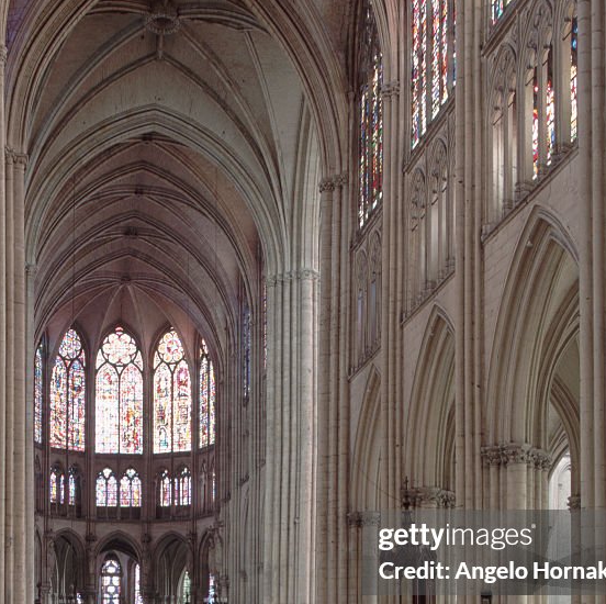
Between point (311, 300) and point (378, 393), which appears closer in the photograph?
point (378, 393)

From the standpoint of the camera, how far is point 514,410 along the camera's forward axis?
99.8 ft

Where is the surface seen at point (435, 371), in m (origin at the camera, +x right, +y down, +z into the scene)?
(3.42, 1.81, 37.26)

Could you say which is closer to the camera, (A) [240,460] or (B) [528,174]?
(B) [528,174]

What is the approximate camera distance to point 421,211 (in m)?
38.0

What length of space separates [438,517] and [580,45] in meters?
16.0

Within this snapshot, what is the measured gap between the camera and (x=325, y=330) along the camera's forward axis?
48.9 metres

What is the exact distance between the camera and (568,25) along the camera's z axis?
2737cm

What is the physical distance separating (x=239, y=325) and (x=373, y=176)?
93.8 feet

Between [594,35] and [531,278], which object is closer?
[594,35]

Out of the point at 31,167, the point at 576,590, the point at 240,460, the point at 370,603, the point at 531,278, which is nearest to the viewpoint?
the point at 576,590

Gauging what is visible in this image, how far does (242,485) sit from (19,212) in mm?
27879

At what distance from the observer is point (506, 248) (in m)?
30.0

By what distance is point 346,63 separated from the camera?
156ft

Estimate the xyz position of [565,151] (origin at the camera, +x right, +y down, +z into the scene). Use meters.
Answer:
(4.78, -2.74, 26.46)

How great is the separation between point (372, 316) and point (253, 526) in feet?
85.1

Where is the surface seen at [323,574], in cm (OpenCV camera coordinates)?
(66, 879, 4599)

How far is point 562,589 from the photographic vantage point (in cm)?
3625

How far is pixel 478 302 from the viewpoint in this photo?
3164 cm

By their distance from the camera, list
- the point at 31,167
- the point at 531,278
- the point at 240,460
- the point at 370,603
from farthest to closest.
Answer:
the point at 240,460 > the point at 31,167 > the point at 370,603 > the point at 531,278

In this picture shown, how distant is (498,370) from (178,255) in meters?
47.3

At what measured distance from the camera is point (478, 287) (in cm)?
3168

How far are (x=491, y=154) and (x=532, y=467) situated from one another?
6.88 m
